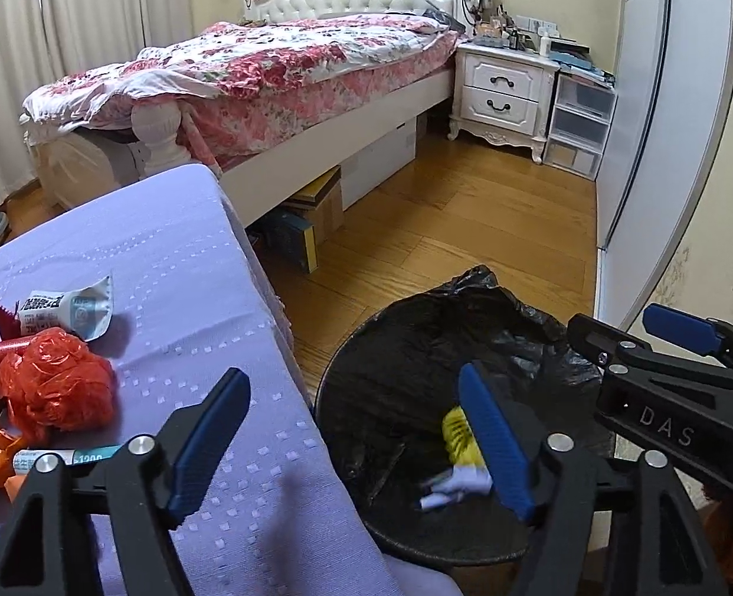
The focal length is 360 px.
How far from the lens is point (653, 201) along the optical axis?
0.698 meters

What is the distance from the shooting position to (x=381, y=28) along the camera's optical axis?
4.016ft

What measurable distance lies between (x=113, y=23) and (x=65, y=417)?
3.154m

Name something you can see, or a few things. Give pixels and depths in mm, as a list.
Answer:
- red plastic bag [54,384]: 111 mm
- bin [437,556]: 200 mm
- purple-covered table [242,473]: 126 mm
- white wrapper [65,310]: 157 mm

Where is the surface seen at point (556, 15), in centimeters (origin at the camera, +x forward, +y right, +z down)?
(135.2, 109.4, -154.8)

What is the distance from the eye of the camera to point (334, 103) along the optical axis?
921 mm

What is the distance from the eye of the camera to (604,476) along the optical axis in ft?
0.208

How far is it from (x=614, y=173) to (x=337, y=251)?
1153mm

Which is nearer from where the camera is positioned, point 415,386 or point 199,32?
point 415,386

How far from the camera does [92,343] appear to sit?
16.9 cm

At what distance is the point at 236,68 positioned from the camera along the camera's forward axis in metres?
0.608

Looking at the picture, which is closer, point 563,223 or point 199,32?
point 563,223

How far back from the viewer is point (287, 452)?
0.437ft

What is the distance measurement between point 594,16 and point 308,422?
7.588 feet

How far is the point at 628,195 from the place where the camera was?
961 millimetres

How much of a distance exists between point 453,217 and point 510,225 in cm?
22.3

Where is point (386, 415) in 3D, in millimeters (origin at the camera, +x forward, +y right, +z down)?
(344, 21, 116)

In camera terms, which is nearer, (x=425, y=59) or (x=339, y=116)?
(x=339, y=116)
